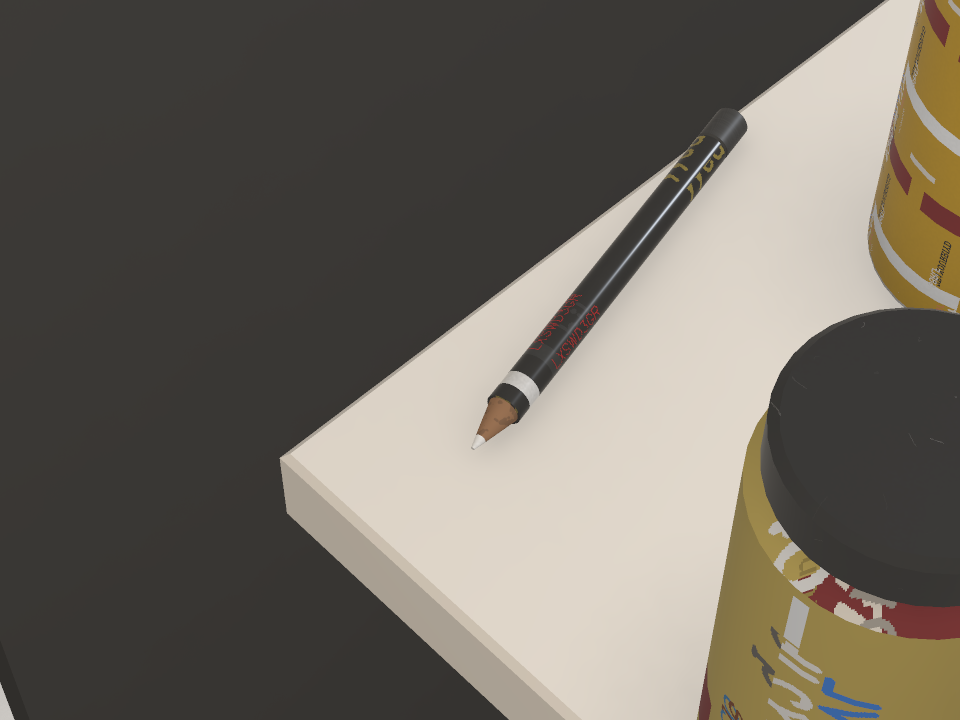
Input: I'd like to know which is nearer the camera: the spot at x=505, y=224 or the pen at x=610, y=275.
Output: It looks like the pen at x=610, y=275 is nearer.
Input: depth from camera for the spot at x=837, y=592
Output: That's 369 mm.
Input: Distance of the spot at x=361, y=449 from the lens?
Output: The camera is 529 mm from the spot at x=361, y=449.
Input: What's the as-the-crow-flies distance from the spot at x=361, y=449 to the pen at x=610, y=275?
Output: They're about 81 mm apart.
